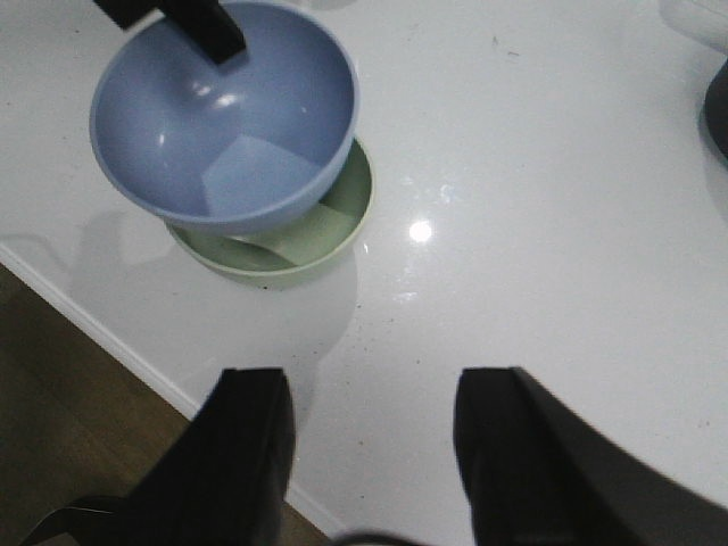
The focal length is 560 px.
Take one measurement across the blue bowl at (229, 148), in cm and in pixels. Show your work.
Actual size: about 13.4 cm
Edges: (95, 152), (357, 91)
Apparent size = sqrt((357 - 95)^2 + (152 - 91)^2) = 269 px
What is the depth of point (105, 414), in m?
1.05
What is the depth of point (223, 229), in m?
0.28
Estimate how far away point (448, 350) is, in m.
0.36
